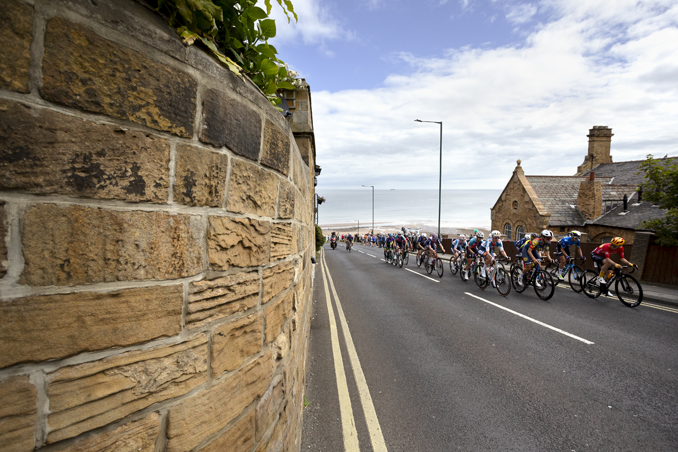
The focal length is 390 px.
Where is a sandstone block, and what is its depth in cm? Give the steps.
Position in the image: (107, 246)
Edge pixels: (23, 244), (200, 246)
Size in the image = sqrt((200 - 23)**2 + (246 - 244)**2) = 177 px
Real size ~ 42.0 cm
Depth = focal length * real size / size in the image = 390 * 42.0 / 177 = 92.5 cm
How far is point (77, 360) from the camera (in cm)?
92.0
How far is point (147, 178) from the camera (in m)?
0.942
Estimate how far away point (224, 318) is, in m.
0.985
